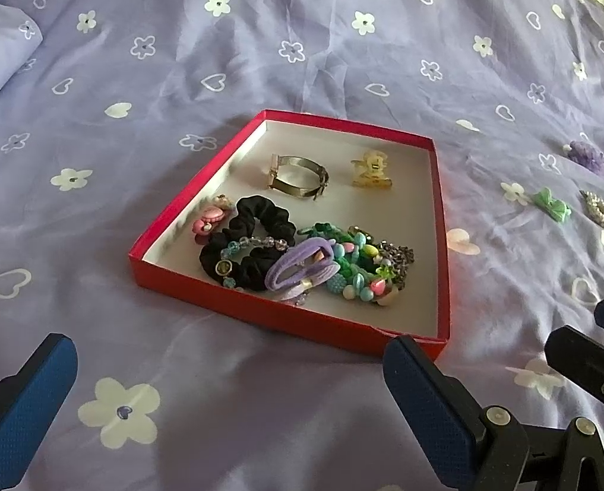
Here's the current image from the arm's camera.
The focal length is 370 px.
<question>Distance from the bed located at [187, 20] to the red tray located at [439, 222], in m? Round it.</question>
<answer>0.47 meters</answer>
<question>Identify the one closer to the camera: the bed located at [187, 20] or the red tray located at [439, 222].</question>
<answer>the red tray</answer>
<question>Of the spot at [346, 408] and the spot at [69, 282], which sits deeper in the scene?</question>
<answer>the spot at [69, 282]</answer>
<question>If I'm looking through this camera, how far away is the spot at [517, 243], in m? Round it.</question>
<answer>0.31 meters</answer>
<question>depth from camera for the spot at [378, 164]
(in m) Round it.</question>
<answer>0.35 meters</answer>
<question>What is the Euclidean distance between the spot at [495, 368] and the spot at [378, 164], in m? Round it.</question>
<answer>0.22 meters</answer>
